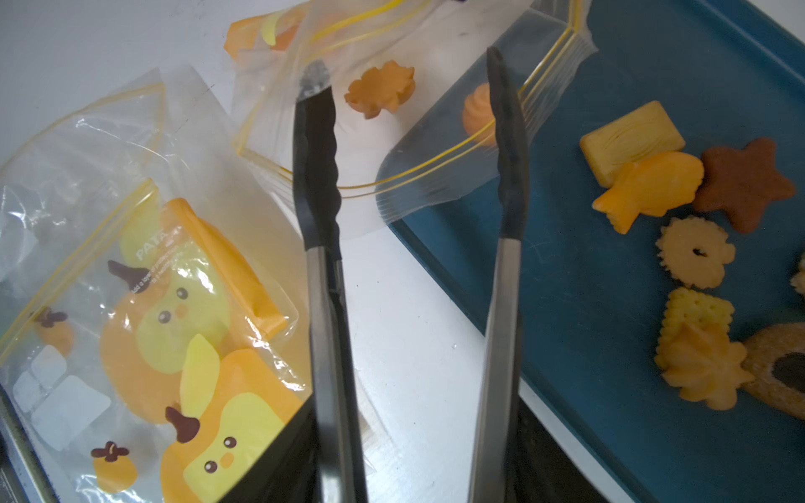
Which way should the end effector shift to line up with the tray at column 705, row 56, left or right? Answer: right
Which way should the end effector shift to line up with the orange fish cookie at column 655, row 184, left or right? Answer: right
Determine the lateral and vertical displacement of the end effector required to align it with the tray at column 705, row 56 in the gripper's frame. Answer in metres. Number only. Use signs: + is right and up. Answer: 0.20, 0.11
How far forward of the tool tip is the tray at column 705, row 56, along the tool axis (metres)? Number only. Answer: 0.17
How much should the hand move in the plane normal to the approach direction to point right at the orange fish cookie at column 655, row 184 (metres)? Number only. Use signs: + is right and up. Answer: 0.15, 0.04
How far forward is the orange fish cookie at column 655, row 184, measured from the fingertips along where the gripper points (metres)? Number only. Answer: 0.11
